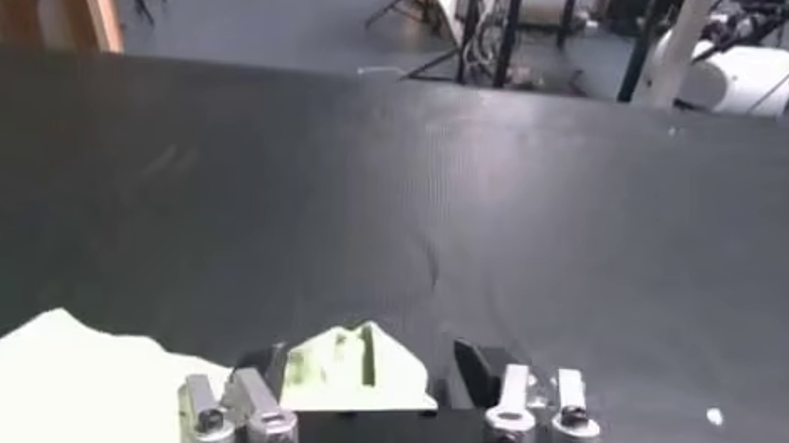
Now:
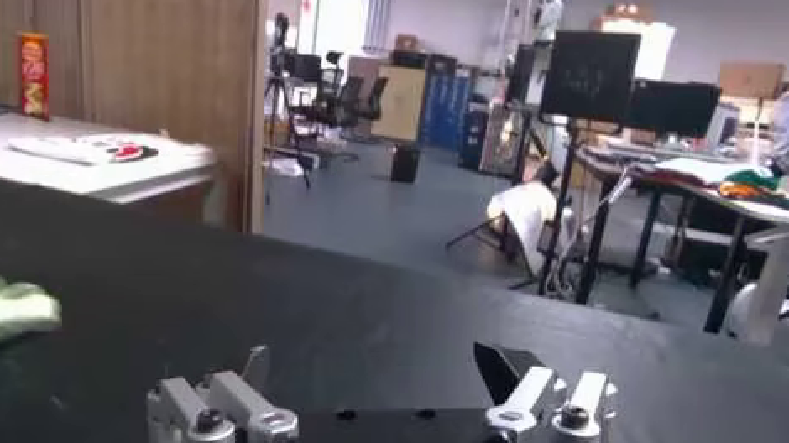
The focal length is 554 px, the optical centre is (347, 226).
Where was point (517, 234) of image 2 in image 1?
[439, 1]
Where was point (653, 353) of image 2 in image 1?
[512, 134]
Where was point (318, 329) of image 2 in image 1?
[81, 167]
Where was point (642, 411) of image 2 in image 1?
[478, 215]
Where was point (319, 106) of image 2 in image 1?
out of view
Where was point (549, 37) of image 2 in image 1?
out of view
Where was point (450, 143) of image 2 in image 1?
out of view
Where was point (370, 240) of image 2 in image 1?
[283, 29]
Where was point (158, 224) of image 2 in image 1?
out of view
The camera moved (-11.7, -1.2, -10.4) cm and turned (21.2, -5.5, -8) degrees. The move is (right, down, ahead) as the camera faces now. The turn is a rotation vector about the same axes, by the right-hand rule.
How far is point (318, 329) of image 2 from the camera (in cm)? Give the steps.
Match in image 1: (81, 167)
Lens distortion: small
With the camera's turn undone = (81, 167) rotated by (-21.2, 5.5, 8) degrees = (136, 341)
Disparity in x = 136 − 318 = -182 px
Pixels from centre = 136 − 347 = -211 px
Depth = (focal length × move right − pixels from centre × move ahead) / disparity = (554 × (-11.7) − (-211) × (-10.4)) / (-182) = (-6481.8 − 2194.4) / (-182) = -8676.2 / (-182) = 47.7 cm
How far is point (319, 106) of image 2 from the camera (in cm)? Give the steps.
Match in image 1: out of view, so can't triangulate
Depth ≈ 642.7 cm
